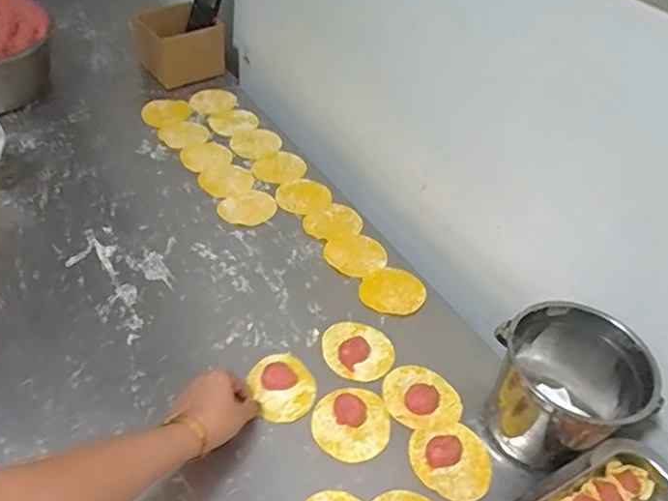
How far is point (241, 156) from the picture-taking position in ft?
2.949

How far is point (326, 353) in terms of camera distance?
2.202ft

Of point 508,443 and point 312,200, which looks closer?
point 508,443

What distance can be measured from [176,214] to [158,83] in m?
0.303

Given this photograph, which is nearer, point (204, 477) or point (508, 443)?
point (204, 477)

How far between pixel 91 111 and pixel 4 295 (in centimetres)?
37.4

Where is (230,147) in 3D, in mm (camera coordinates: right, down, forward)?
(-168, -166, 911)

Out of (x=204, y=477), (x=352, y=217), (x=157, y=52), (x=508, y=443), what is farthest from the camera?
(x=157, y=52)

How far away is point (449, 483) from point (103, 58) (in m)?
0.850

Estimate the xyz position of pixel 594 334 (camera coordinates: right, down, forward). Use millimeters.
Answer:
(257, 84, 598)

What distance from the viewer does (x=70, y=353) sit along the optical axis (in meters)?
0.634

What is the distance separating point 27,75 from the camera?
2.783 feet

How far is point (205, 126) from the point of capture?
37.12 inches

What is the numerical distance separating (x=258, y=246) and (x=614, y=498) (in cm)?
48.8

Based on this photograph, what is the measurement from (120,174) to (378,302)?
0.430 m

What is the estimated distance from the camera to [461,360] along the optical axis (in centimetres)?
70.4

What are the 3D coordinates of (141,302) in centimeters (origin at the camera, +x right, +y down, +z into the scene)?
(-24.3, 6.5, 69.6)

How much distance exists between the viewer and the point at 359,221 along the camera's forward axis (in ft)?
2.717

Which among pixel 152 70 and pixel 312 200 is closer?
pixel 312 200

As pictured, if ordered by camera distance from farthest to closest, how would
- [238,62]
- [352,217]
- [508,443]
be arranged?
[238,62] → [352,217] → [508,443]

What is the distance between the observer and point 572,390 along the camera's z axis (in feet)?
2.182

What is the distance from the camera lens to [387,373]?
0.666m

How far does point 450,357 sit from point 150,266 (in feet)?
1.309
